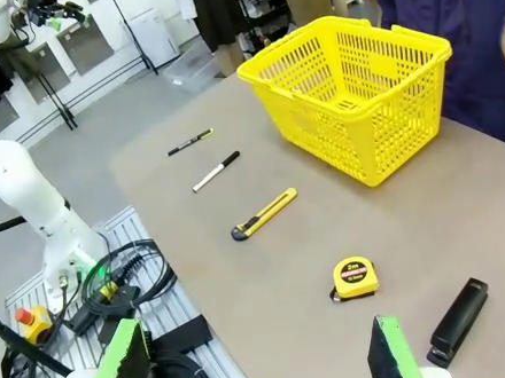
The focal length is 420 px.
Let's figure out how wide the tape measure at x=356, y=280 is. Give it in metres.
0.06 m
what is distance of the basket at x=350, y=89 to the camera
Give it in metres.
0.91 m
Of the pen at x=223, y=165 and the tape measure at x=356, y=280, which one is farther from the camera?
the pen
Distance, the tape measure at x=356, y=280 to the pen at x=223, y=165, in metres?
0.45 m
